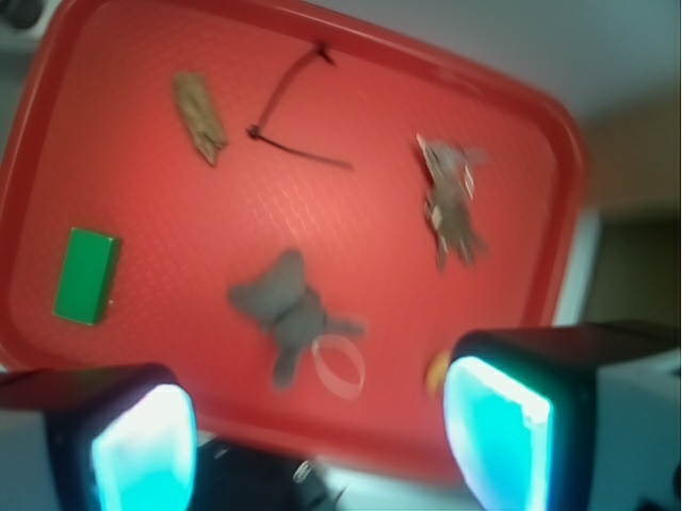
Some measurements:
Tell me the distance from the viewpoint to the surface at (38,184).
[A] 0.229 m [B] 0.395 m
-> [A]
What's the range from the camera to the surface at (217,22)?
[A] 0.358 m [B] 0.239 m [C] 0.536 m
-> [B]
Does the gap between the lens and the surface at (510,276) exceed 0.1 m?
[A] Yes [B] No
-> [A]
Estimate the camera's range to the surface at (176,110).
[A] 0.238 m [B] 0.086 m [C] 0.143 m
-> [A]
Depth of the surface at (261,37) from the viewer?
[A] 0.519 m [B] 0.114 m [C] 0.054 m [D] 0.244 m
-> [D]
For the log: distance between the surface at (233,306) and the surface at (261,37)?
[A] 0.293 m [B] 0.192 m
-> [B]
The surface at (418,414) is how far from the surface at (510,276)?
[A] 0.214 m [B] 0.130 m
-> [B]
